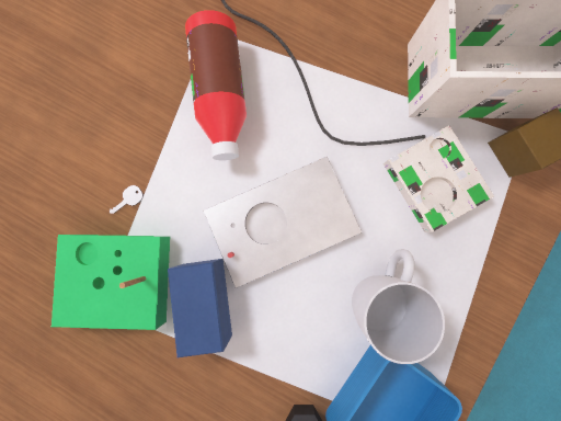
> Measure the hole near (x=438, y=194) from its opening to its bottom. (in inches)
roughly 0.3 inches
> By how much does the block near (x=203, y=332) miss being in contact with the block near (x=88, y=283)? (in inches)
roughly 0.7 inches
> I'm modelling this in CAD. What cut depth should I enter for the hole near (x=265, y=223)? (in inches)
roughly 0.3 inches
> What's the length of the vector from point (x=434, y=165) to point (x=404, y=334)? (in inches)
roughly 7.6 inches
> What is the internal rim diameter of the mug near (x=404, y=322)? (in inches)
roughly 2.7 inches
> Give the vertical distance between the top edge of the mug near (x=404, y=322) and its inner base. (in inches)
roughly 2.8 inches
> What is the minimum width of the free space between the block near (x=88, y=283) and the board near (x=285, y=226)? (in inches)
roughly 2.0 inches
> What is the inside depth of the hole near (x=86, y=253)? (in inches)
roughly 0.2 inches
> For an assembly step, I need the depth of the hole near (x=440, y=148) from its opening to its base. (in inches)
roughly 0.2 inches
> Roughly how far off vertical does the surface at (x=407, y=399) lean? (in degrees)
roughly 90°
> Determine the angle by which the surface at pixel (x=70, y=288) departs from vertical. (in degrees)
roughly 90°
